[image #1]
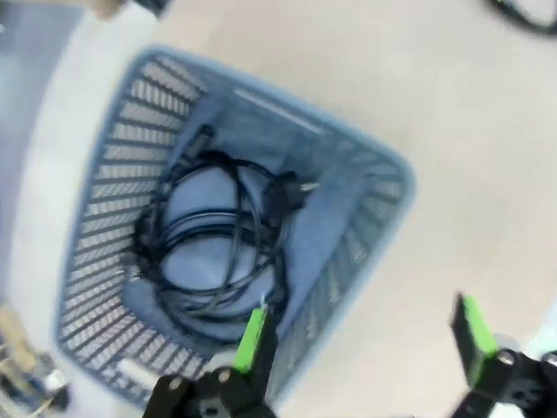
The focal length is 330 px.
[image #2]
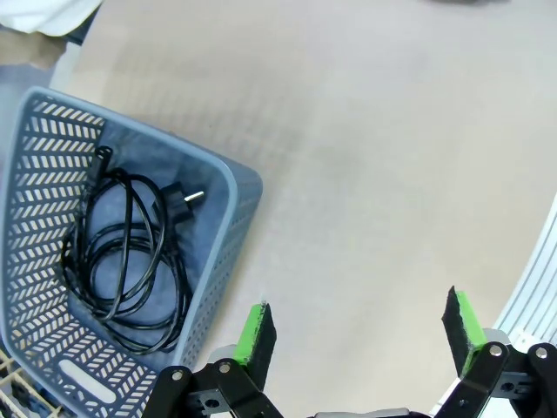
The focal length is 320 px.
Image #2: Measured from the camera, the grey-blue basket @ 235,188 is 17.5 centimeters away.
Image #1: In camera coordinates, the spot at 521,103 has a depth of 28.1 centimeters.
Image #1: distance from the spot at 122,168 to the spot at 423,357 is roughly 37.6 centimeters
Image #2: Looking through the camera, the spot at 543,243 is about 25.8 centimeters away.
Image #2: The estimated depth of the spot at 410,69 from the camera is 26.6 centimeters.
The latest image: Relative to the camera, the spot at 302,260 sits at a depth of 30.4 centimeters.
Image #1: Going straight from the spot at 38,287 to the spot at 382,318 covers 49.4 centimeters.
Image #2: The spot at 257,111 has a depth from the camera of 29.3 centimeters.
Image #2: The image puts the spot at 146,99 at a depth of 30.9 centimeters.
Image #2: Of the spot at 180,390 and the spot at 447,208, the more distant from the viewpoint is the spot at 447,208.
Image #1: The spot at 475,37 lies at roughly 28.1 centimeters from the camera.
